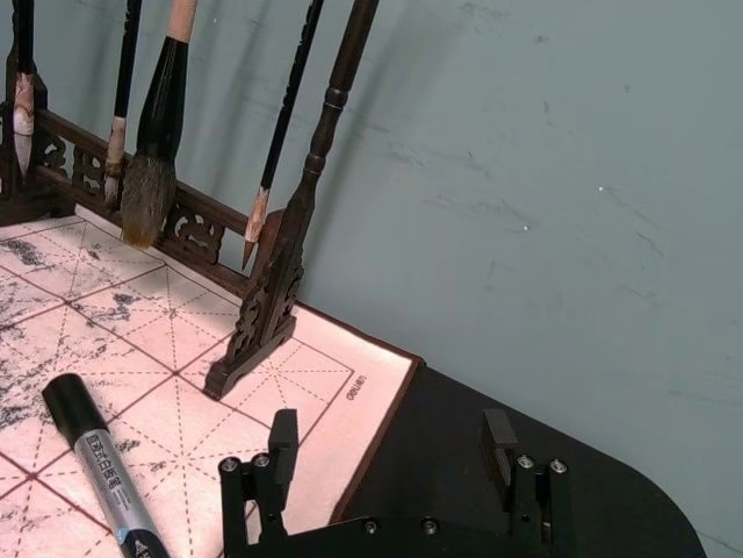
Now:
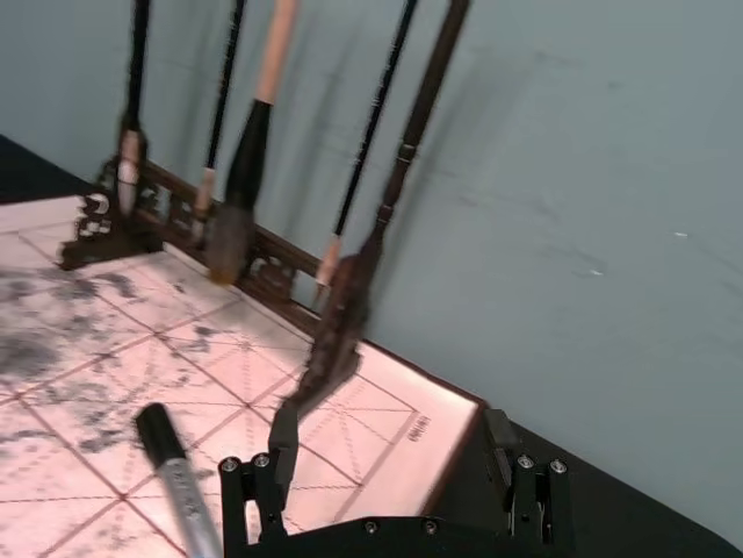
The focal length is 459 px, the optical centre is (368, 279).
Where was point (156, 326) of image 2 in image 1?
[66, 294]
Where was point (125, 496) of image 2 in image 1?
[36, 475]
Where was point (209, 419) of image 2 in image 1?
[132, 388]
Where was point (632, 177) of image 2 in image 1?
[556, 132]
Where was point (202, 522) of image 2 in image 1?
[126, 494]
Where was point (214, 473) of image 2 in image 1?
[139, 444]
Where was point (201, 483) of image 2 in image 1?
[124, 454]
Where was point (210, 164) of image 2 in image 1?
[120, 112]
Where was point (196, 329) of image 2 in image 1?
[114, 296]
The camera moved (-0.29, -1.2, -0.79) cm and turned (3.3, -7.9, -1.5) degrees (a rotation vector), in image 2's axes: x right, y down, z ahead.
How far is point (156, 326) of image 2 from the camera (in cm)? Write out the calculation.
In image 1: (66, 294)
Lens distortion: small
With the camera's turn undone = (66, 294) rotated by (-3.3, 7.9, 1.5) degrees = (148, 312)
Parallax in y = 312 - 326 = -14 px
Pixels from centre = 312 - 279 = 33 px
Depth = (focal length * move down - pixels from centre * move ahead) / parallax = (459 * (-1.2) - 33 * (-0.79)) / (-14) = (-550.8 - (-26.07)) / (-14) = -524.73 / (-14) = 37.5 cm
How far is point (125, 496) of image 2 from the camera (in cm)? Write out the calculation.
In image 1: (36, 475)
Lens distortion: small
With the camera's turn undone = (36, 475) rotated by (-3.3, 7.9, 1.5) degrees = (113, 481)
Parallax in y = 481 - 496 = -15 px
Pixels from centre = 481 - 279 = 202 px
Depth = (focal length * move down - pixels from centre * move ahead) / parallax = (459 * (-1.2) - 202 * (-0.79)) / (-15) = (-550.8 - (-159.58)) / (-15) = -391.22 / (-15) = 26.1 cm
